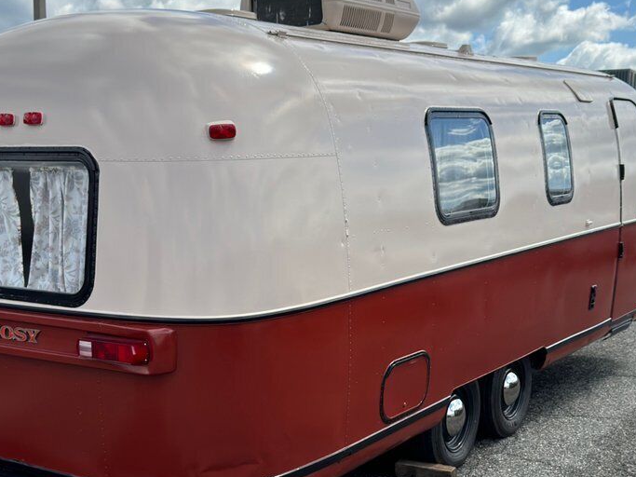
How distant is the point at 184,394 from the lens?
3.85 m

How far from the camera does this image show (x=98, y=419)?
13.1 feet

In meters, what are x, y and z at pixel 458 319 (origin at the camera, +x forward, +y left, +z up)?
(5.45, -0.81, -0.47)

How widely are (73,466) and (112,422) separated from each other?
38cm

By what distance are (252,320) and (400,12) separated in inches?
108

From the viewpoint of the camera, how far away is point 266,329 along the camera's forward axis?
155 inches

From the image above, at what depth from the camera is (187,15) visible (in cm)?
423

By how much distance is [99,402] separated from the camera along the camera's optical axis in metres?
3.98

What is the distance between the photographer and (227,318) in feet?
12.6

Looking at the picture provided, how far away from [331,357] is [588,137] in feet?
13.1

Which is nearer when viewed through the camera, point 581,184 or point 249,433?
point 249,433

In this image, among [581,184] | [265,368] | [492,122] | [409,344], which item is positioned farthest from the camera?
[581,184]

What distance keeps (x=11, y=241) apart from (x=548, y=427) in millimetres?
4437

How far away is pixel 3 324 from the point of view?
13.8 ft

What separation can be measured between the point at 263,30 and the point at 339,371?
1.64 meters

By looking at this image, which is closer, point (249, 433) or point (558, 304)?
point (249, 433)

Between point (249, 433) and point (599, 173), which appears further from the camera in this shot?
point (599, 173)

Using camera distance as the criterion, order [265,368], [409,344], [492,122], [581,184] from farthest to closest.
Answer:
[581,184] → [492,122] → [409,344] → [265,368]

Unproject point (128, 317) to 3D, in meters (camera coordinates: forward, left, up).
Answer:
(3.86, 0.80, -0.33)

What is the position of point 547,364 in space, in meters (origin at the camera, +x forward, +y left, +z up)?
(6.99, -1.69, -0.94)

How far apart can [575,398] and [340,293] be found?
4235mm

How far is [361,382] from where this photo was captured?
14.9 feet

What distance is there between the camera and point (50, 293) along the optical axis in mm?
4105
